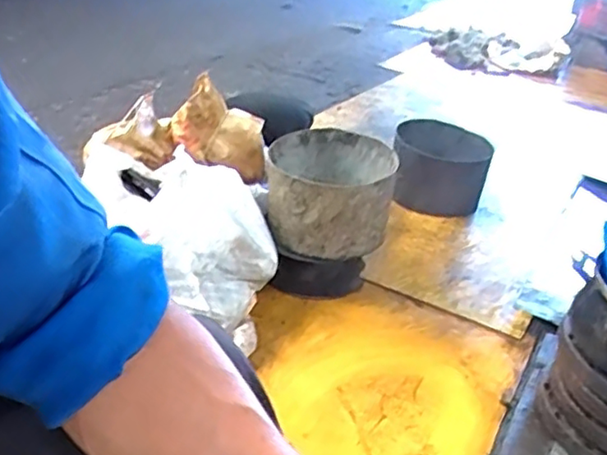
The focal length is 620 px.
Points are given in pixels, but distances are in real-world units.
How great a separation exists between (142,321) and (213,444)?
8.0cm

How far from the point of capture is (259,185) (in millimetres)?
1426

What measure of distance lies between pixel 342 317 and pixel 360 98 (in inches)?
51.80

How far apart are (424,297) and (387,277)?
100 mm

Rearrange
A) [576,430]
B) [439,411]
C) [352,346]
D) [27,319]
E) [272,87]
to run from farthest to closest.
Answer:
[272,87] > [352,346] > [439,411] > [576,430] > [27,319]

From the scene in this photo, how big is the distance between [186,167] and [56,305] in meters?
0.856

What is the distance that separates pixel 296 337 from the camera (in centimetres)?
131.1

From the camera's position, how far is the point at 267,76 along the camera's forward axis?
2.588 m

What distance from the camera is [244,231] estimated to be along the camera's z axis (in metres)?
1.263

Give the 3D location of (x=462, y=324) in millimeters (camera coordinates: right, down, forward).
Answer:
(347, 213, 1383)

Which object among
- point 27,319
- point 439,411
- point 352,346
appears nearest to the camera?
point 27,319

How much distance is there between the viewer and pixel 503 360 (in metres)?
1.291

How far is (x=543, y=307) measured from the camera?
4.556 ft

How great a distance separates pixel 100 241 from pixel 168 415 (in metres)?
0.105

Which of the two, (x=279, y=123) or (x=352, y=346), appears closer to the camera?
(x=352, y=346)

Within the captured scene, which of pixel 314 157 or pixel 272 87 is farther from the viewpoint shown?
pixel 272 87

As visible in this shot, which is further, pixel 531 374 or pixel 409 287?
pixel 409 287

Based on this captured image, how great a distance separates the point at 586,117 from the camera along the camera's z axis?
2.595 m

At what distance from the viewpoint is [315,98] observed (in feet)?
7.992

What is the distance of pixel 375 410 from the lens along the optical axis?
3.724ft

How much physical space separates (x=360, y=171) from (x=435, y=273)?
0.319 metres

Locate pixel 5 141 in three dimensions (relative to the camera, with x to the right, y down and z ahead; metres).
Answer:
(-0.138, -0.040, 0.284)

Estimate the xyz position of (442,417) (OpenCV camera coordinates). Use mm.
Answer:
(248, 340, 1127)
